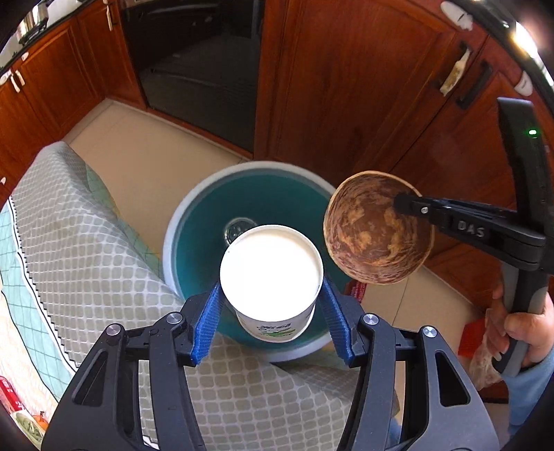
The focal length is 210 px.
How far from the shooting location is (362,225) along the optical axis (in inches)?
7.67

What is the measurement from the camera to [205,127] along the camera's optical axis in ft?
2.265

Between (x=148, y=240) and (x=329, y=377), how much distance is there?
2.241ft

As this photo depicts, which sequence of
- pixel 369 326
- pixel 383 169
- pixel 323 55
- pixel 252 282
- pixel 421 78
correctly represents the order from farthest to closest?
pixel 383 169 > pixel 323 55 > pixel 421 78 > pixel 252 282 > pixel 369 326

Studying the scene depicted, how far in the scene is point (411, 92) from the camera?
257 mm

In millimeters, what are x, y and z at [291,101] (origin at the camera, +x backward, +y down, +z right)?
(-425, -282, 48)

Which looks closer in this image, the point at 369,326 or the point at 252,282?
the point at 369,326

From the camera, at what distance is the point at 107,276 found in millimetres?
139

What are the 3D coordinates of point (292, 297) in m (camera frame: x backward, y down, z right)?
(-0.098, 0.034, 0.010)

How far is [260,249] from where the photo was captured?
11.2cm

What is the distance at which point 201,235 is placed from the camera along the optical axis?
28.0 cm

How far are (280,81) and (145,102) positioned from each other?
710 millimetres

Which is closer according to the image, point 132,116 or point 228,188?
point 228,188

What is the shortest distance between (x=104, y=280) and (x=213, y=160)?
0.712 m

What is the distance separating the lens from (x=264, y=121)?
1.682ft

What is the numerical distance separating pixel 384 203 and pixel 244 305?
0.538ft

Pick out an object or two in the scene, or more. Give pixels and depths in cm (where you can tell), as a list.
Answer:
- tablecloth (87, 242)
- bin (193, 221): 25.4 cm

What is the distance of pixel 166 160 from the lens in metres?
0.766
